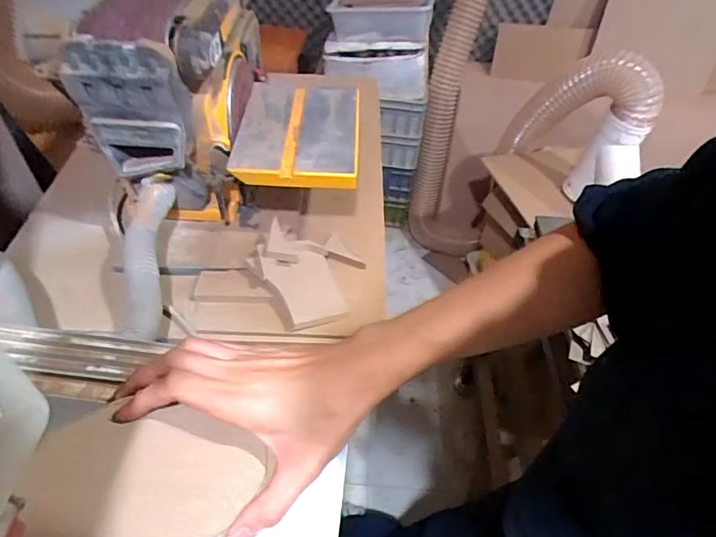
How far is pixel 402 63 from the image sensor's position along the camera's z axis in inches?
59.46

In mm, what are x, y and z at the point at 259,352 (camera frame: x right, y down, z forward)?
(-68, 58, 336)

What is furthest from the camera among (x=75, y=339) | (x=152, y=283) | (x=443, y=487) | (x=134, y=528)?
(x=443, y=487)

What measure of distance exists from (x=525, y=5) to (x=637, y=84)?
0.757 meters

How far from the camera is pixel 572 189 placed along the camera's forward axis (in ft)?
4.595

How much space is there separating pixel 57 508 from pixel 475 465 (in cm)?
127.3

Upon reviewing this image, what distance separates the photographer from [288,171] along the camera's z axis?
0.588 m

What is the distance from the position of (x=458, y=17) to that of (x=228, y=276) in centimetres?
144.7

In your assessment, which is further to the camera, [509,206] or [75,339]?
[509,206]

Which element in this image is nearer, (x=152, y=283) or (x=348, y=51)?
(x=152, y=283)

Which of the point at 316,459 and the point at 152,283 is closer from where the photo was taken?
the point at 316,459

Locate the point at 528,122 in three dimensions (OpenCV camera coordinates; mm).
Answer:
(525, -449, 1497)

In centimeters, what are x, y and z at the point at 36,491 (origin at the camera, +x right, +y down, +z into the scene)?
(-18.7, 13.0, 28.3)

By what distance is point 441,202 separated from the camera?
189.1 centimetres

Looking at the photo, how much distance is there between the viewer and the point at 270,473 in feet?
0.949

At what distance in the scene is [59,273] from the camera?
0.618m

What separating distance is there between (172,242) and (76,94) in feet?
0.680

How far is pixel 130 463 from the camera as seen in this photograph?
298 mm

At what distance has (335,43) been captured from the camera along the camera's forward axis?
148.0cm

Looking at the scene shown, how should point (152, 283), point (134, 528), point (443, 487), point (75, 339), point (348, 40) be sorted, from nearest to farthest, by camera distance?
point (134, 528), point (75, 339), point (152, 283), point (443, 487), point (348, 40)

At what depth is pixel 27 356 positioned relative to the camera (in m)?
0.352

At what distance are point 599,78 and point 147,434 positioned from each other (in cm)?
133.8

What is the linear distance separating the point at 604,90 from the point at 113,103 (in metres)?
1.199
